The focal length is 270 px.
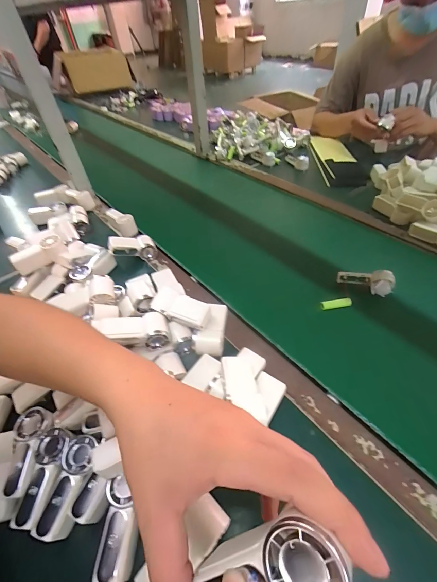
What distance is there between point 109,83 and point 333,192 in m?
1.51

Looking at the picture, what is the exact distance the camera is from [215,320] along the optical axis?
429mm

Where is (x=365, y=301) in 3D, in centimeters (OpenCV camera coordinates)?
(29.4, 2.1, 53.9)

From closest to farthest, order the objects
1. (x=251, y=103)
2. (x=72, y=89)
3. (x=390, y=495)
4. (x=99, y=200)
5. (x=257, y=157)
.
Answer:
(x=390, y=495) < (x=99, y=200) < (x=257, y=157) < (x=72, y=89) < (x=251, y=103)

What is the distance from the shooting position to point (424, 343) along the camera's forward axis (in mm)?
512

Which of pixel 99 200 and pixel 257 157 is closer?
pixel 99 200

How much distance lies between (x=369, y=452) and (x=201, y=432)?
0.859 ft

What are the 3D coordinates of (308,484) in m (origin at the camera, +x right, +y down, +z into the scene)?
(0.047, 0.101, 0.141)

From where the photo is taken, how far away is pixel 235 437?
16.8 cm

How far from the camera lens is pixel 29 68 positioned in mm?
565

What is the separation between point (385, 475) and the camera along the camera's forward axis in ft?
1.00

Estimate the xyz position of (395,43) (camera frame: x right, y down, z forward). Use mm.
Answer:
(526, -736, 805)

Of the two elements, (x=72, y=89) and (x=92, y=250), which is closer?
(x=92, y=250)

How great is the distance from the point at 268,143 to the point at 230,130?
0.14 m

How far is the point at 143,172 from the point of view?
3.014 feet

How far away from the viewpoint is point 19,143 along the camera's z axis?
3.893 feet

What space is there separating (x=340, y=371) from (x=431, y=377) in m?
0.16

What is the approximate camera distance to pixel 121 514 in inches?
10.75

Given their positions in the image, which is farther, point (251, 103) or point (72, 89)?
point (251, 103)

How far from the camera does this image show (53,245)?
512 mm

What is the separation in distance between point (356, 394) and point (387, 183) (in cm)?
49.9

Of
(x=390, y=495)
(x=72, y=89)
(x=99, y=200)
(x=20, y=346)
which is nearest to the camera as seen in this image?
(x=20, y=346)

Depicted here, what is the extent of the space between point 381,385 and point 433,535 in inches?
12.16
